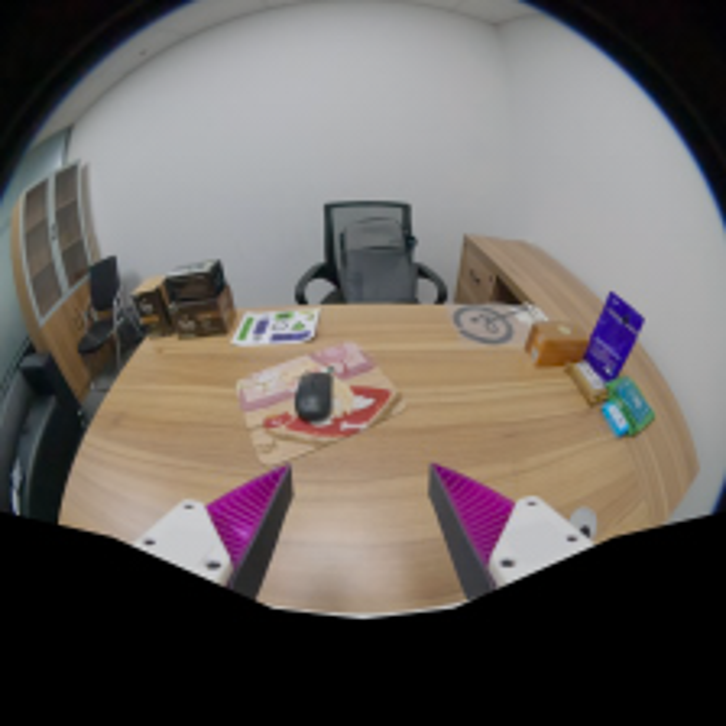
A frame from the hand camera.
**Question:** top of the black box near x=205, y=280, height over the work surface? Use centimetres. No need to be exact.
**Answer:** 17 centimetres

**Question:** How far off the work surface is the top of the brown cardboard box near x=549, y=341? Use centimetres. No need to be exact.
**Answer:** 8 centimetres

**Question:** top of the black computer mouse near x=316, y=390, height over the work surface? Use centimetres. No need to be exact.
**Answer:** 3 centimetres

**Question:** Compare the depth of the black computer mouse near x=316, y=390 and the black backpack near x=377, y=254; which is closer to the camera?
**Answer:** the black computer mouse

